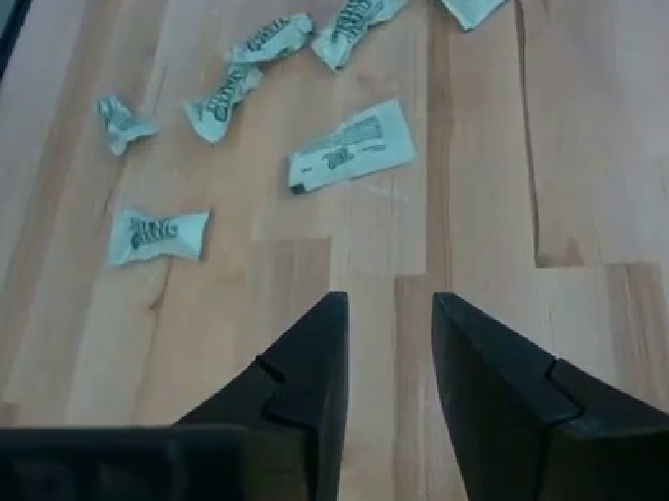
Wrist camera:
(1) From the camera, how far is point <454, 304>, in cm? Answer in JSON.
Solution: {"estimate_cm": 10.1}
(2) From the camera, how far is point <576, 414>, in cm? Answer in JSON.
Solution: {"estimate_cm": 6.2}
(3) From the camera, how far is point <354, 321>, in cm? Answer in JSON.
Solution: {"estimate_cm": 22.7}
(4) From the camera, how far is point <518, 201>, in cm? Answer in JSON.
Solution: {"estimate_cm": 22.0}
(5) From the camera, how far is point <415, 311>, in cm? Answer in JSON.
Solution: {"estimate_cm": 21.9}
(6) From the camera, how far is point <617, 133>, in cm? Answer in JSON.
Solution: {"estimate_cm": 21.4}
